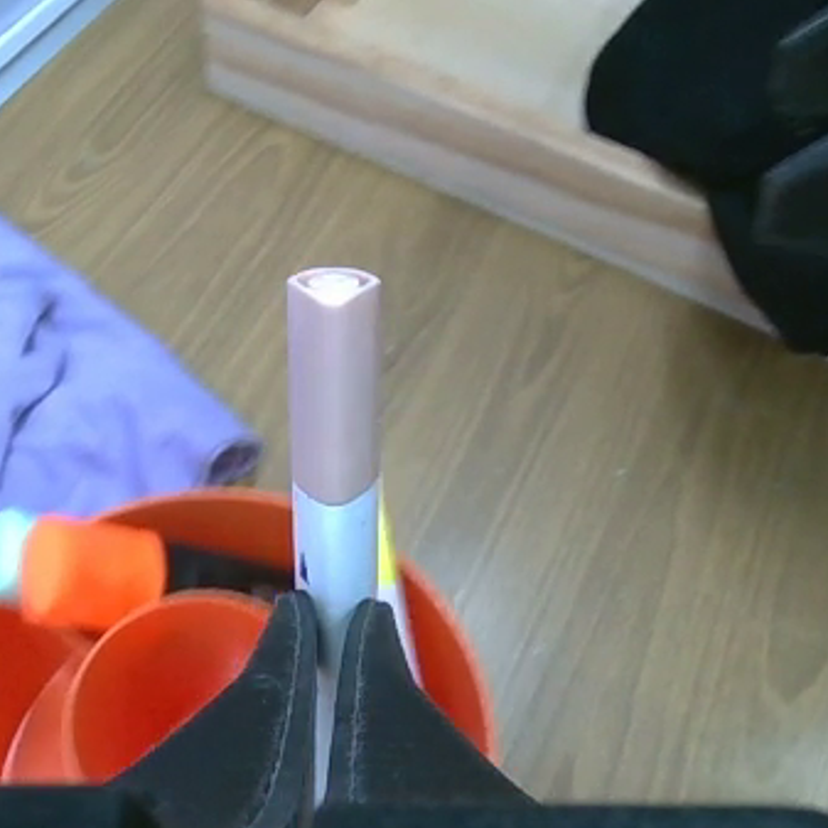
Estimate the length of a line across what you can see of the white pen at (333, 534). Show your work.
Real size ~ 1.2 cm
Edges: (296, 534), (377, 534)
Size in pixels = 377 - 296 = 81 px
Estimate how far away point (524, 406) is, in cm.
41.9
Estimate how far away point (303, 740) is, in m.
0.092
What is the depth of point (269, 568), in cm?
29.2
